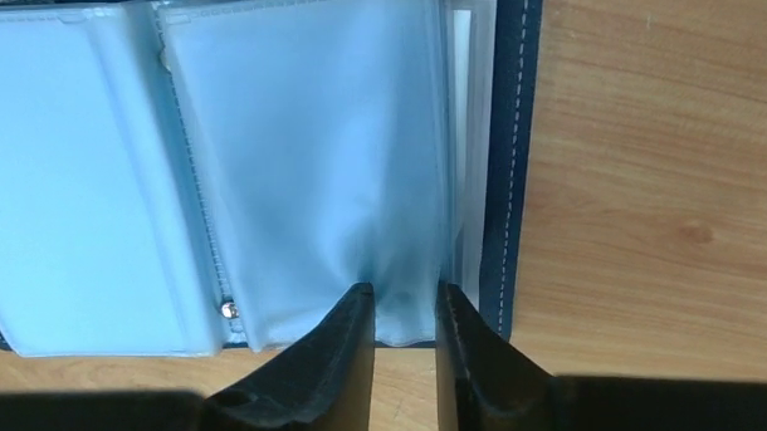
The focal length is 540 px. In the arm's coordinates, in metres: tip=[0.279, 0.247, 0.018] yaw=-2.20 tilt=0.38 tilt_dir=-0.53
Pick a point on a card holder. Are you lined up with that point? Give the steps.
Card holder: pixel (161, 214)
Going straight down, the gripper lands at: (380, 298)
Gap right in the picture ≈ -0.053 m
Gap up in the picture ≈ 0.028 m
Picture right, in the arm's axes = (cos(yaw), sin(yaw)) = (cos(-2.20), sin(-2.20)) = (-0.589, -0.808)
Picture up, in the arm's axes = (-sin(yaw), cos(yaw)) = (0.808, -0.589)
Move = gap right × picture right + gap up × picture up = -0.053 × (-0.589, -0.808) + 0.028 × (0.808, -0.589) = (0.054, 0.026) m
Target = tip + move = (0.279, 0.247) + (0.054, 0.026) = (0.333, 0.273) m
Distance to move = √(0.054² + 0.026²) = 0.060 m
Lined up (within 0.02 m)? 0.060 ≥ 0.02, so no
